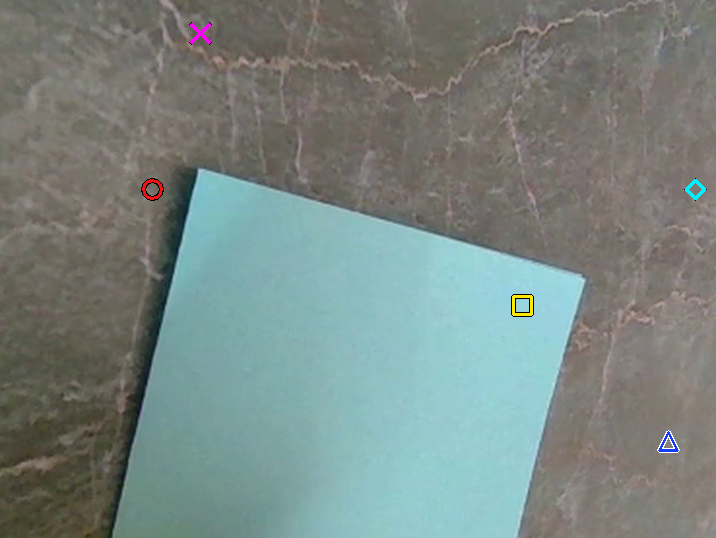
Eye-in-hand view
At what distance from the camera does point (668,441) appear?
~220 millimetres.
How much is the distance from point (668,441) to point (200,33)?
~192 millimetres.
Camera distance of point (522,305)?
~134 millimetres.
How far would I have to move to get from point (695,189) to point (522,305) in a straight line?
~81 millimetres.
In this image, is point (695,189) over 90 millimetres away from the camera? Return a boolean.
True
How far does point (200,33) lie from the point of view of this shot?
~74 millimetres.
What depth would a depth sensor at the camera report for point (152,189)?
~73 millimetres.
